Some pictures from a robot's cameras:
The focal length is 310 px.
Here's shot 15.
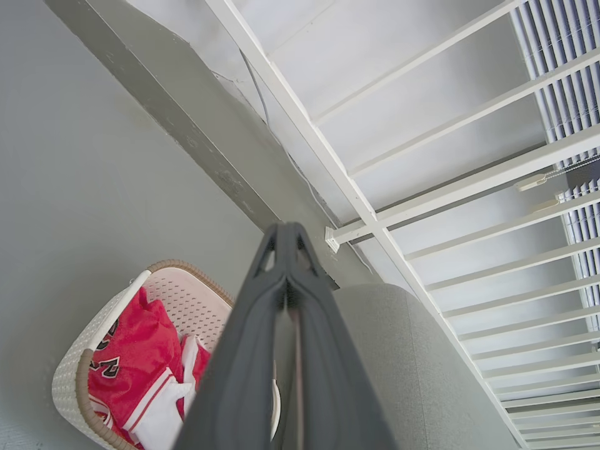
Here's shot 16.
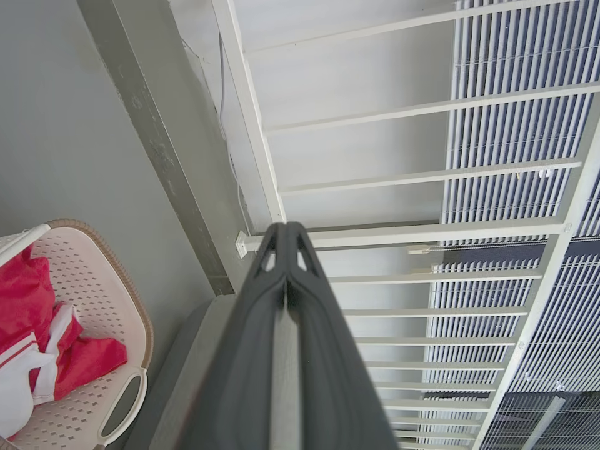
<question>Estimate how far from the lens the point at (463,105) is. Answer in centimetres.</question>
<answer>About 72.1 centimeters.</answer>
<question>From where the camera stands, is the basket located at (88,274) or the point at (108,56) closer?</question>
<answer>The basket located at (88,274) is nearer the lens.</answer>
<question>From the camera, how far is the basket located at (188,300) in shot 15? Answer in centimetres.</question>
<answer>It's 47.9 centimeters away.</answer>
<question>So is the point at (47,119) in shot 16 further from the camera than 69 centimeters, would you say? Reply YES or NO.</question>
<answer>NO</answer>
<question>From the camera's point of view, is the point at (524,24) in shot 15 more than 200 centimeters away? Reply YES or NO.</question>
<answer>NO</answer>
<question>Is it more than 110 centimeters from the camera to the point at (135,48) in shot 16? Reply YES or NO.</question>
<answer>NO</answer>
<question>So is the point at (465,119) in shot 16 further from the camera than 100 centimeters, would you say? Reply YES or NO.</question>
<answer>NO</answer>
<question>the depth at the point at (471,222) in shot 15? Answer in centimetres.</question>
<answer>Looks like 115.3 centimeters.</answer>
